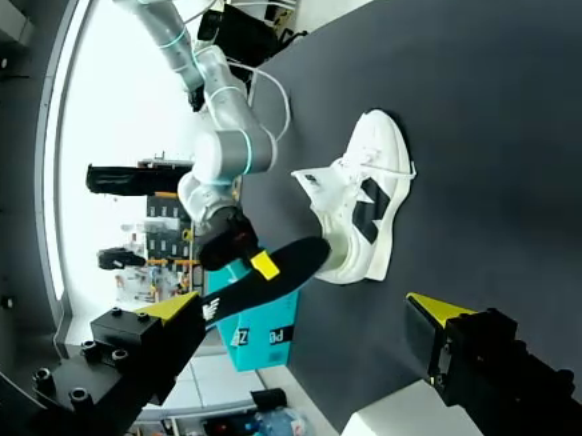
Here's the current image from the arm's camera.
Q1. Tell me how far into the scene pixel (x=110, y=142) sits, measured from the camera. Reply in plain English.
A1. Along the camera's viewing axis, pixel (x=110, y=142) is 275 cm out.

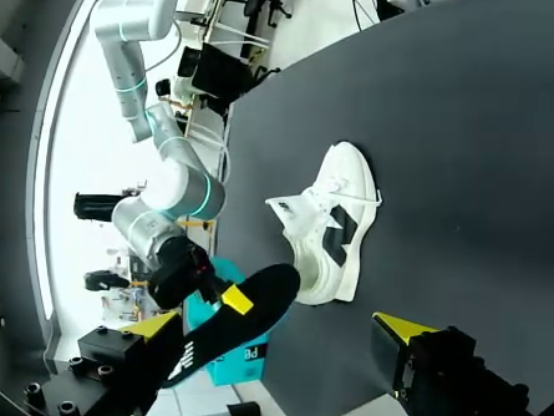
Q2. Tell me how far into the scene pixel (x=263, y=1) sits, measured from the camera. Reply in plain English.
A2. Along the camera's viewing axis, pixel (x=263, y=1) is 226 cm out.

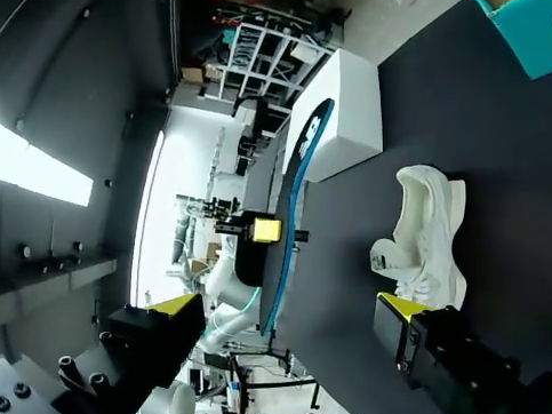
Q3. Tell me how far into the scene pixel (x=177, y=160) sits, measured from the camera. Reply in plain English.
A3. Along the camera's viewing axis, pixel (x=177, y=160) is 468 cm out.

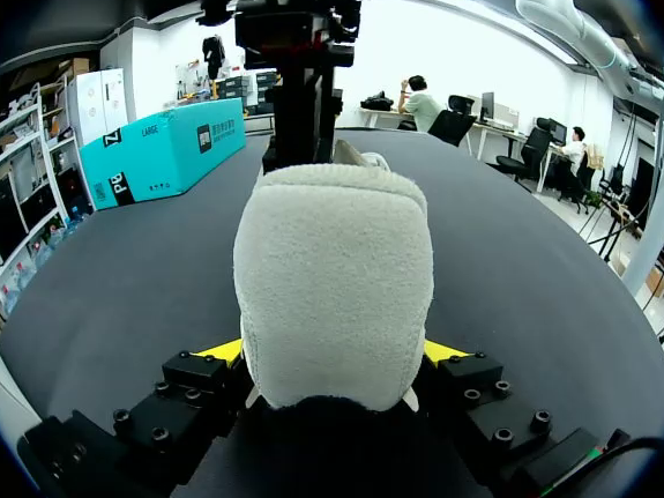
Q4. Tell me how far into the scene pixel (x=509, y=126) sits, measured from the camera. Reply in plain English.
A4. Along the camera's viewing axis, pixel (x=509, y=126) is 268 cm out.

